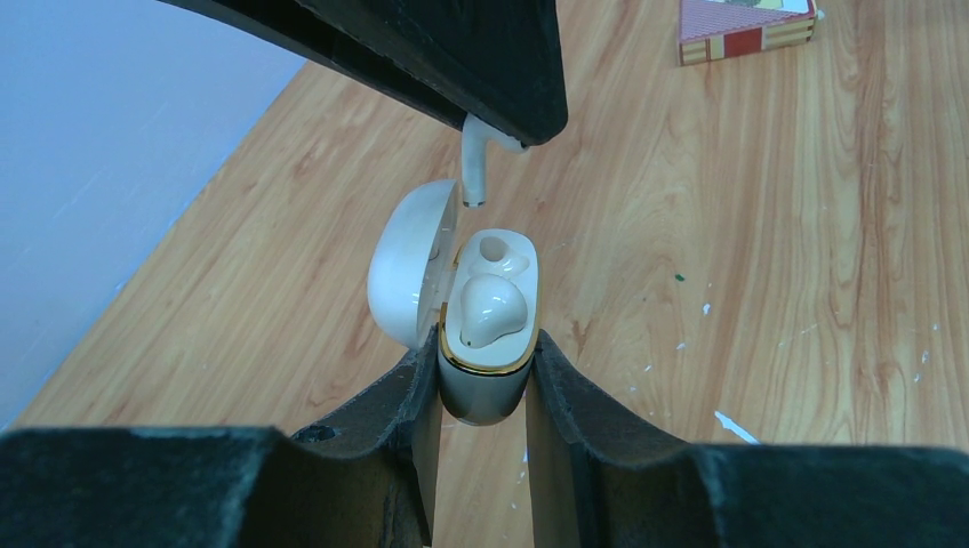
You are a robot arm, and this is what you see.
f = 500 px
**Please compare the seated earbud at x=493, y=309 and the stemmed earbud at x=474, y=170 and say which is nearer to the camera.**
For the seated earbud at x=493, y=309 versus the stemmed earbud at x=474, y=170, closer to the camera is the seated earbud.

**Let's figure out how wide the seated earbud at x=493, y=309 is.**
Measured across, the seated earbud at x=493, y=309 comes to 1.4 cm.

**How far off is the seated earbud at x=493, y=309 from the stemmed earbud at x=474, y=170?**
The estimated distance from the seated earbud at x=493, y=309 to the stemmed earbud at x=474, y=170 is 4.2 cm.

